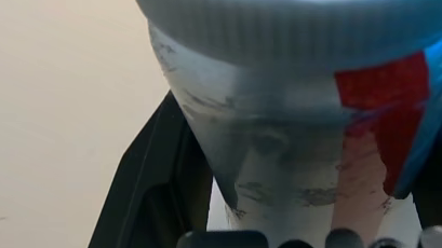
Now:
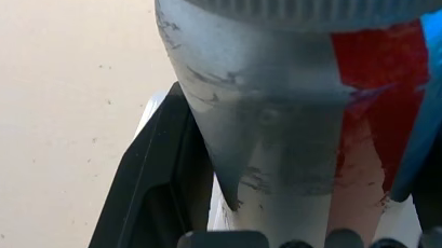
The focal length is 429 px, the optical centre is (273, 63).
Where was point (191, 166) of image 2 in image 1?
on the gripper
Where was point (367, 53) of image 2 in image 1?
moved
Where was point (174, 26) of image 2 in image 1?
moved
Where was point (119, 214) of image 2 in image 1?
on the gripper
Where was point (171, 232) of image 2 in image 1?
on the gripper
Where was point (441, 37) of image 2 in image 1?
on the gripper
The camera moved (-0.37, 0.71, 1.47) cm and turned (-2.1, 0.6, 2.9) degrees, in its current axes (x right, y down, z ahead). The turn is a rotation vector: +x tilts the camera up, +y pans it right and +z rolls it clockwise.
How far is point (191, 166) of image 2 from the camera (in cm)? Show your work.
Same point in image 1: it moves with the camera, so can't triangulate
Depth ≈ 8.9 cm
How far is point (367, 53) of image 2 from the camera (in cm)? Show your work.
Same point in image 1: it moved, so can't triangulate
Depth ≈ 6.0 cm
